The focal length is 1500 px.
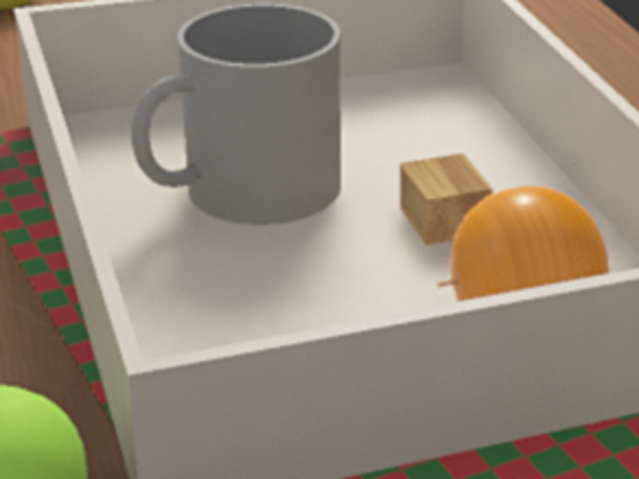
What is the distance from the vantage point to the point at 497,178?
88.4cm

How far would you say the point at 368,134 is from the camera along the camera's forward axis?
0.94m

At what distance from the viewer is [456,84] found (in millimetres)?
999

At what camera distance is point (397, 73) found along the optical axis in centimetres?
101.6

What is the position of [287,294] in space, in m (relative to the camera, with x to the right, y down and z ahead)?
(-0.016, 0.028, 0.781)

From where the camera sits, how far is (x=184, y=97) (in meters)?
0.83

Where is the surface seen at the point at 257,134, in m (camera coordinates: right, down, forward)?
(-0.034, -0.057, 0.814)

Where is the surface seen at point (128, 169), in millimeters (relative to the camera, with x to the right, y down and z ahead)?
(-113, -42, 902)

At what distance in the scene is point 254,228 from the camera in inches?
33.04

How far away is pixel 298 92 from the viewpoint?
0.81 m

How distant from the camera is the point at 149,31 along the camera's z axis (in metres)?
0.96

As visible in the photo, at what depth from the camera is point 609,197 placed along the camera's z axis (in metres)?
0.83
